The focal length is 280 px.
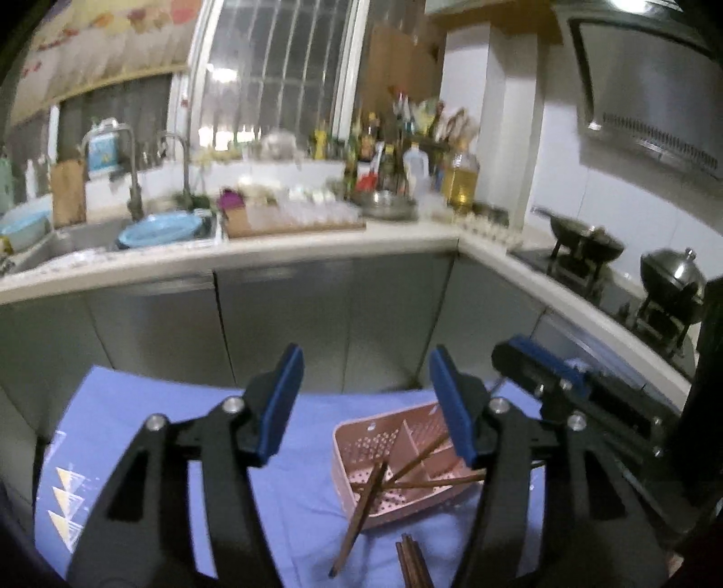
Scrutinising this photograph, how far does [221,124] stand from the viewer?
0.926m

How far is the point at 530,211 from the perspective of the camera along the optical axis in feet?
3.599

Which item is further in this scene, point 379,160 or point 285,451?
point 379,160

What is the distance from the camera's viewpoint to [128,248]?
1.612 ft

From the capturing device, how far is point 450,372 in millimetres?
100

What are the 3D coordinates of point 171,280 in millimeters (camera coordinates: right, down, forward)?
(-436, -14, 514)

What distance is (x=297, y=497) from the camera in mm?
248

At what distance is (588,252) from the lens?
63.8 cm

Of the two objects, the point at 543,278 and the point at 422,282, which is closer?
the point at 543,278

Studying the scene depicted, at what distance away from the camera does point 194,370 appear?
63.2 cm

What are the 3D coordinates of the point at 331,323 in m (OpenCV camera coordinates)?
(-0.098, 0.106, 0.799)

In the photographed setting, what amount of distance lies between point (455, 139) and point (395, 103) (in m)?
0.295

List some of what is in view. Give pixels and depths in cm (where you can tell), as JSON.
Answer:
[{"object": "blue cloth", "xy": [133, 427]}, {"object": "pink basket", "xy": [362, 441], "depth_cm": 25.9}, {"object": "cabinet fronts", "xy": [280, 317], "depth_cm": 69.9}]

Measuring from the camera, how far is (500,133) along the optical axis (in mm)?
1039

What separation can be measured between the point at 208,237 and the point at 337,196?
17.24 inches

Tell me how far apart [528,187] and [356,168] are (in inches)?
30.58

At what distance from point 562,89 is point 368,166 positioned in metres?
1.006

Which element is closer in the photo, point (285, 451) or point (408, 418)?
point (408, 418)
